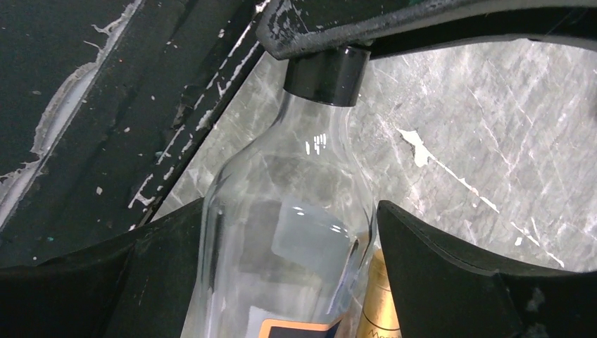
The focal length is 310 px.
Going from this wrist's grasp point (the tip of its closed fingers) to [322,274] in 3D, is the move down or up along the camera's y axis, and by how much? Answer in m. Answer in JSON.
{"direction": "down", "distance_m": 0.022}

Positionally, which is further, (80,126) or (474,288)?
(80,126)

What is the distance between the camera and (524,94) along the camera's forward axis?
0.221m

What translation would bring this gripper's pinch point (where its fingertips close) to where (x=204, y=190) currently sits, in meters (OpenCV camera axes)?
(-0.058, -0.004, 0.046)

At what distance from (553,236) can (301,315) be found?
0.260m

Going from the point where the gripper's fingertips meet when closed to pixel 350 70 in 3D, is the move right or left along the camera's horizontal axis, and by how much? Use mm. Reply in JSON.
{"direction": "right", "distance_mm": 22}

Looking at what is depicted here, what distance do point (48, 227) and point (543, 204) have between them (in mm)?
359

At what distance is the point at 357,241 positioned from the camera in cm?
11.9

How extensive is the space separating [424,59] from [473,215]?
0.128m

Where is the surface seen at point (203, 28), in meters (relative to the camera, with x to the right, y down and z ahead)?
(-0.056, -0.078, 0.171)

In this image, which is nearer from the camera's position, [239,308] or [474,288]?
[474,288]

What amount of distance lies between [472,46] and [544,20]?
0.432ft

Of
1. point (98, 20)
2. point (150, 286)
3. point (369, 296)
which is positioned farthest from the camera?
point (369, 296)

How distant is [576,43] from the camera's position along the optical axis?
93 millimetres

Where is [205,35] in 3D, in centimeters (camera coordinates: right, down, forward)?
(-5.6, -7.5, 17.2)

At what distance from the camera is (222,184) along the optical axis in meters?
0.124

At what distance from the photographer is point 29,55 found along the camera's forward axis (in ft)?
0.512

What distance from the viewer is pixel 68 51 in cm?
15.8

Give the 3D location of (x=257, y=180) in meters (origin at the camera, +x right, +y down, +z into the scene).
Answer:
(-0.018, 0.005, 0.119)

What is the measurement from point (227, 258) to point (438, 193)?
0.564ft

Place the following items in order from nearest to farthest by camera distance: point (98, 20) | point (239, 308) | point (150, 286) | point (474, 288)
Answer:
point (474, 288) → point (150, 286) → point (239, 308) → point (98, 20)

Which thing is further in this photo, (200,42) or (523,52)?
(523,52)

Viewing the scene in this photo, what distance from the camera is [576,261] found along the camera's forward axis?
275 millimetres

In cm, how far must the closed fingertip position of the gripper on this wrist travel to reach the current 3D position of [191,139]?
8.1

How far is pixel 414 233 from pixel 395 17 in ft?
0.208

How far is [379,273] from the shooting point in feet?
0.621

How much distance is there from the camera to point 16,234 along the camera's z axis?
17.8 cm
